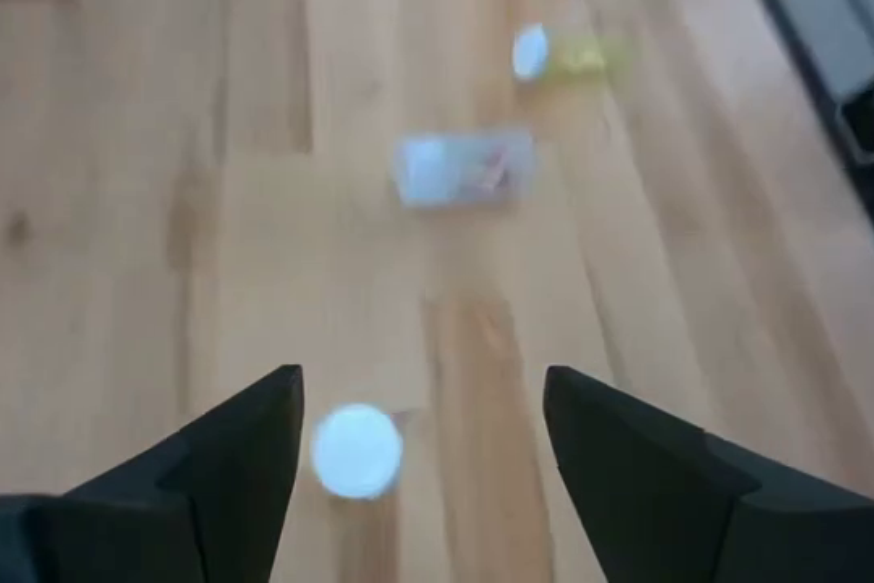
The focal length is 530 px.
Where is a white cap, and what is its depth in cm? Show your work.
Location: (358, 442)
Edge pixels: (356, 404), (356, 497)
Size in the image = 497 - 404 = 93 px
Real size ~ 2.6 cm
Depth = focal length * real size / size in the image = 530 * 2.6 / 93 = 14.8 cm
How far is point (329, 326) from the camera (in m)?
0.23
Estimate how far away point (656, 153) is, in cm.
29.5
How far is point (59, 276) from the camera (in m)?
0.22
